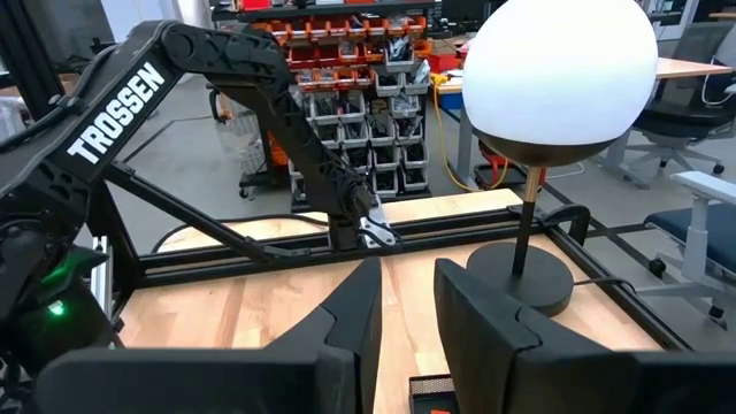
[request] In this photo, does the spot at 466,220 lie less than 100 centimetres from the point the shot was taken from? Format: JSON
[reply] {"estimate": true}
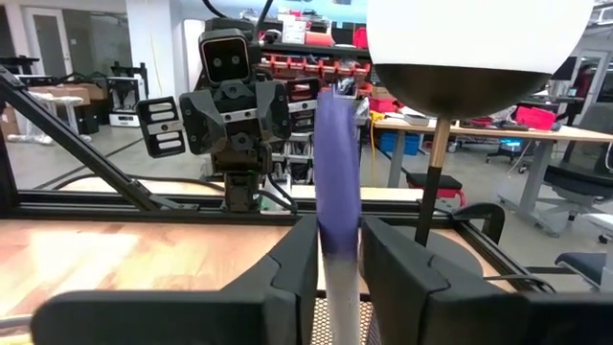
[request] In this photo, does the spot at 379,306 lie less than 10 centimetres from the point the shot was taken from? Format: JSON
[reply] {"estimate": true}
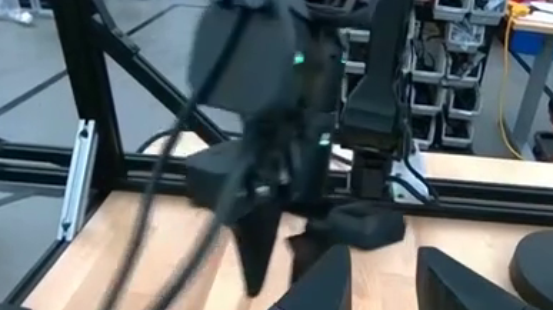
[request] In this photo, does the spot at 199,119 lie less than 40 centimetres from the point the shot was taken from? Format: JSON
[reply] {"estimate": false}
